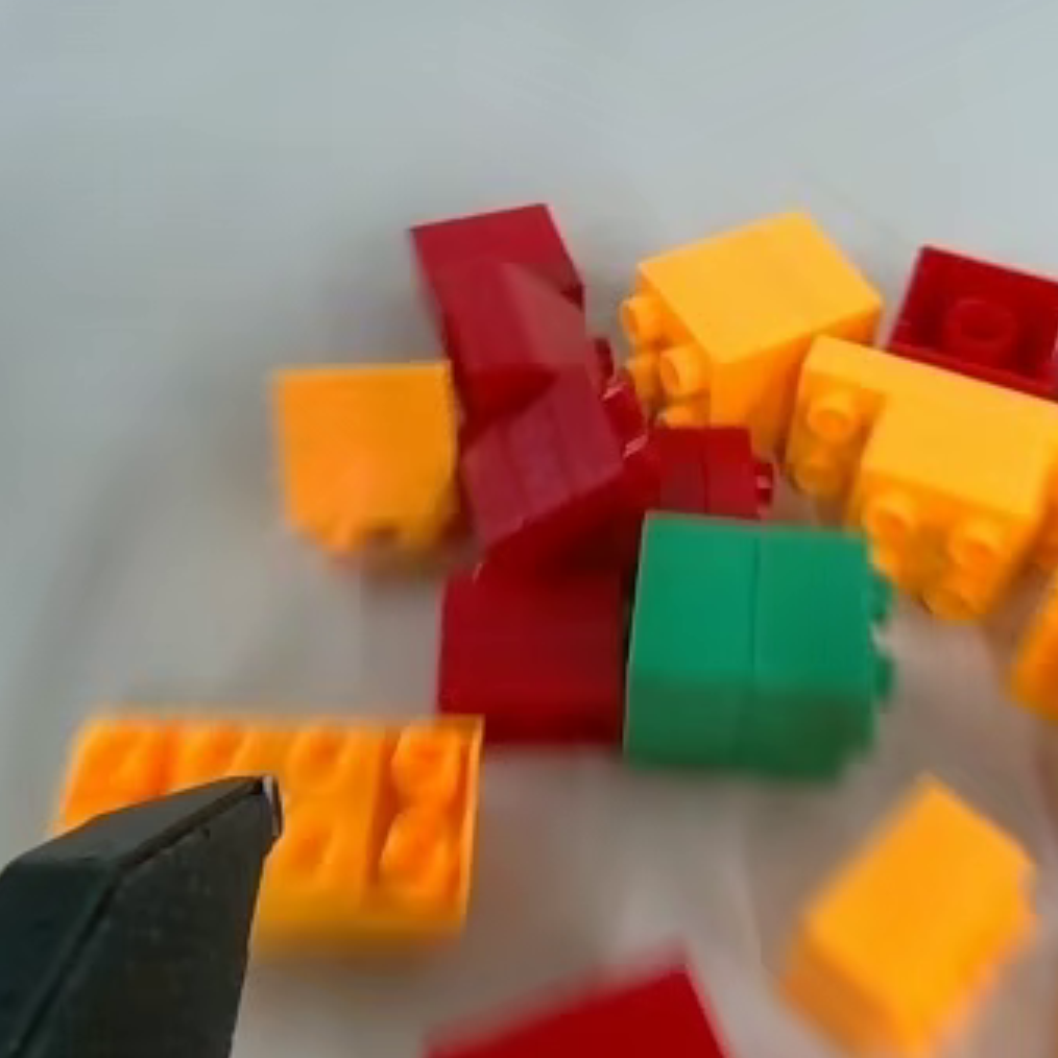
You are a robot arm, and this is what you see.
In this image, the depth of the block near 906,934 is roughly 16.1 cm.
Physically, the block near 906,934 is about 3.7 cm in length.
The block near 906,934 has a width of 2.4 cm.
